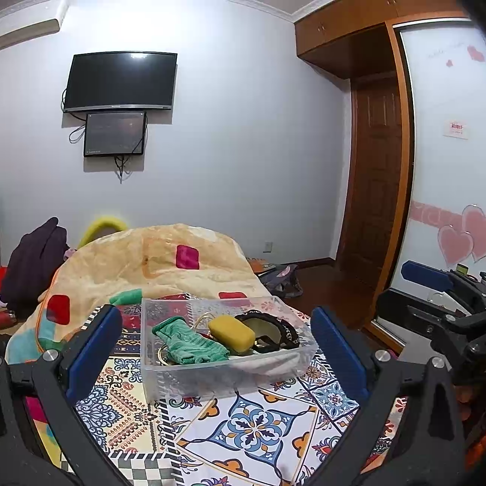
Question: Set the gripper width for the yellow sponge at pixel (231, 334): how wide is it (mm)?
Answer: About 40 millimeters

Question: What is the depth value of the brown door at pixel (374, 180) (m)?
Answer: About 1.684 meters

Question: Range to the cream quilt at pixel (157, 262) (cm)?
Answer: About 74.3 centimeters

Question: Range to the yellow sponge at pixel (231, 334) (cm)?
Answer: About 29.3 centimeters

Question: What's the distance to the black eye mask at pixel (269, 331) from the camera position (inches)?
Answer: About 13.0 inches

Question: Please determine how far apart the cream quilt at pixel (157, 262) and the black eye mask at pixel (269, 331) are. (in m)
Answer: About 0.503 meters

